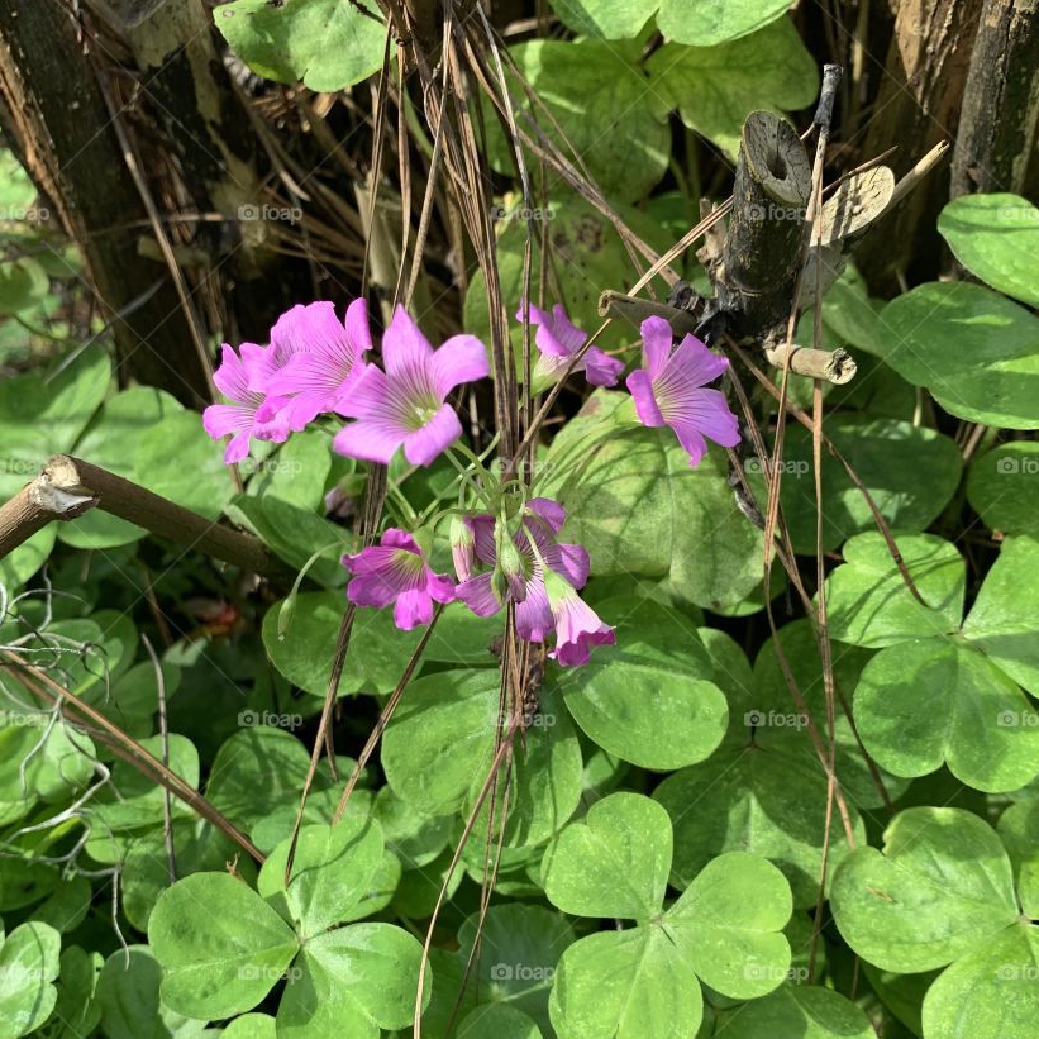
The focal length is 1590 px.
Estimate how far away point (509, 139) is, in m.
0.38
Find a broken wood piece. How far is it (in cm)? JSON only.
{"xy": [765, 227], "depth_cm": 30.4}
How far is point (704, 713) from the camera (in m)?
0.34
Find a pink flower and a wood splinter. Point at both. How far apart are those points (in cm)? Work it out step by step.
Pink flower: pixel (532, 580), depth ≈ 30.4 cm
Wood splinter: pixel (813, 362), depth ≈ 30.2 cm
Offset in the image plane ≈ 6.7 cm
Depth offset = 30.4 − 30.2 = 0.2 cm
Total distance = √(offset in the image plane² + depth offset²) = √(6.7² + 0.2²) = 6.7 cm
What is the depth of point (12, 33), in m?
0.40
